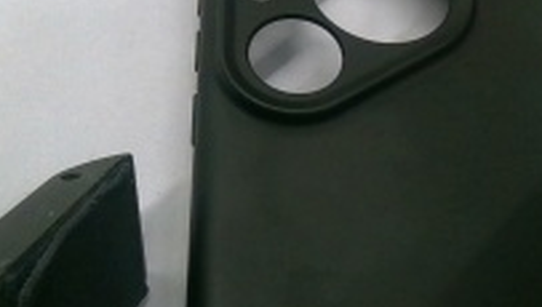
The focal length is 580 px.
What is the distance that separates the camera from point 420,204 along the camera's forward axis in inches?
3.80

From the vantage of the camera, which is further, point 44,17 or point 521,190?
point 44,17

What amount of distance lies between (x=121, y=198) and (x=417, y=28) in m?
0.08

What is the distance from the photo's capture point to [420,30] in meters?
0.13

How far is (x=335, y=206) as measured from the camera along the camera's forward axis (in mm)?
96

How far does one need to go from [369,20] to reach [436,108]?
0.105ft

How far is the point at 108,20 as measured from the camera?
0.13m

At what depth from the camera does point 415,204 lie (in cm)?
9.6

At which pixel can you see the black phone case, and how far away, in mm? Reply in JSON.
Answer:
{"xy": [407, 244], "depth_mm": 93}

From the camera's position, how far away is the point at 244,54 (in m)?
0.11

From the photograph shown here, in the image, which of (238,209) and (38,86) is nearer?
(238,209)

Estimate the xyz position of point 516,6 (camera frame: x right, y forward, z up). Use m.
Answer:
(0.052, 0.118, 0.031)

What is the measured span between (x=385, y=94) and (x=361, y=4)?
32 mm

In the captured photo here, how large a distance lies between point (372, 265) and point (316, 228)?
0.01 meters

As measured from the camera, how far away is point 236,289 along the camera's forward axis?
3.53 inches

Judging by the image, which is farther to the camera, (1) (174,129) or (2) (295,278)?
(1) (174,129)

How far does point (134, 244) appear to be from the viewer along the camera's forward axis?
0.09m

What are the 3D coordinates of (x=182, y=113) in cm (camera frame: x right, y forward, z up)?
(-1.7, 11.6, 0.8)
